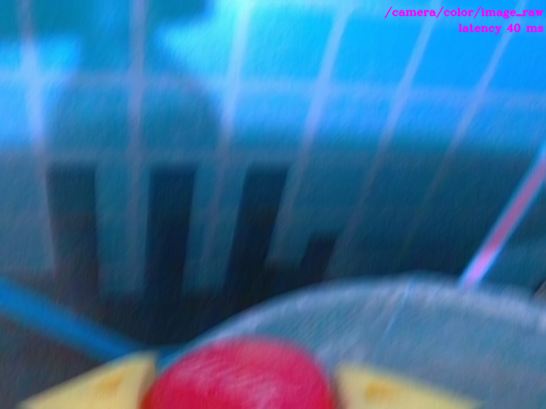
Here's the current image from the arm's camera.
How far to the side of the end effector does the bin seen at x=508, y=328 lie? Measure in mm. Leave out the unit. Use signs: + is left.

-105

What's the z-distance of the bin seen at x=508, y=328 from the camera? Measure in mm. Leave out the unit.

210

